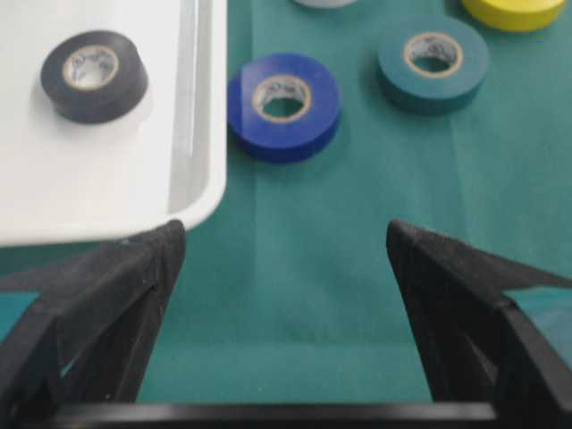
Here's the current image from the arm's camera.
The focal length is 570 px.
- Looking at this photo, what's the depth of the spot at 543,54 in centimetres? Round it.
= 39
- What distance is the spot at 400,14 from the camera at in centimetres? Round it.
= 41
- Tell me how far it is between the spot at 543,54 and the spot at 359,170. Give it in centimetres. Round it.
= 16
